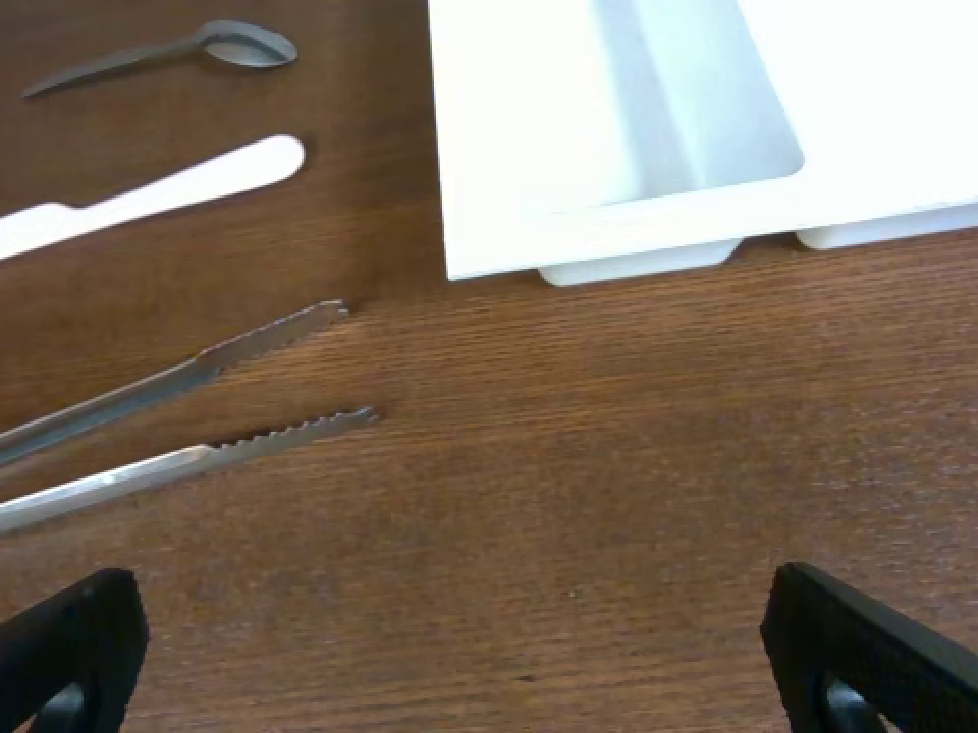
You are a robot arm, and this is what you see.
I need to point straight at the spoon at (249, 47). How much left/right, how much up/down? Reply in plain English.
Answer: The offset is 9.2 cm left and 7.2 cm up.
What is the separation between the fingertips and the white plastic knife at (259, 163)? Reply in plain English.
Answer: Roughly 21.0 cm.
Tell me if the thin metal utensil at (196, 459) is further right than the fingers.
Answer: no
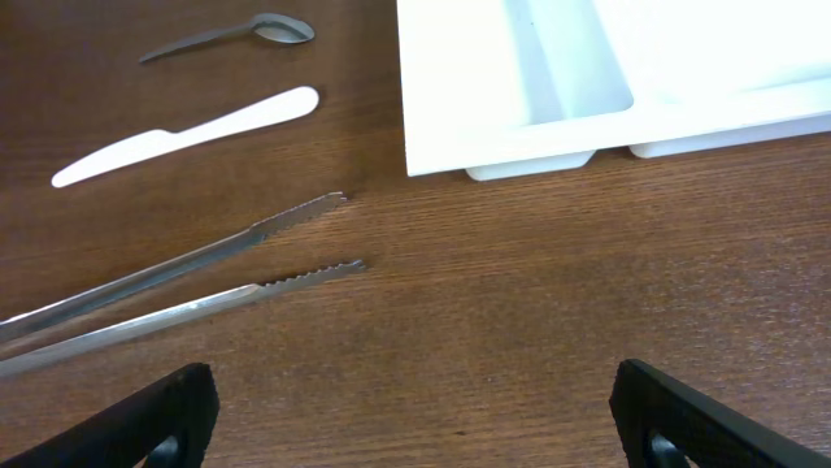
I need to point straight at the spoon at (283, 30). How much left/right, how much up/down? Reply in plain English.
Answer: The offset is 9.2 cm left and 7.2 cm up.
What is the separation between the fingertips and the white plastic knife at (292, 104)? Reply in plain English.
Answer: Roughly 21.0 cm.
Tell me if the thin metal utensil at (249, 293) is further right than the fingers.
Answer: no
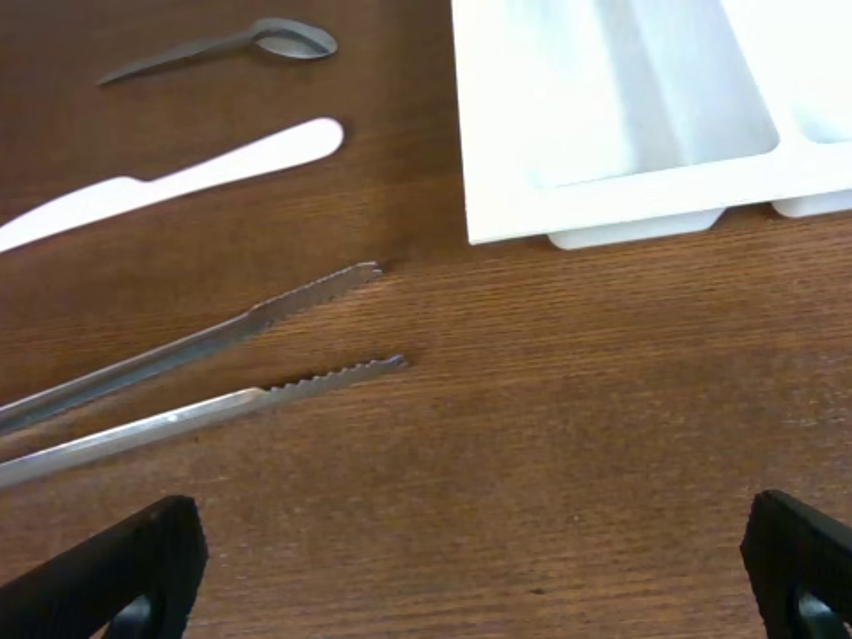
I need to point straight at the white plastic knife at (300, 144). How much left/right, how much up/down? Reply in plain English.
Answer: The offset is 7.9 cm left and 3.0 cm up.
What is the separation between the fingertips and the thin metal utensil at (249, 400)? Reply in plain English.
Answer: Roughly 13.4 cm.
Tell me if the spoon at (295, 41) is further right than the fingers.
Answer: no
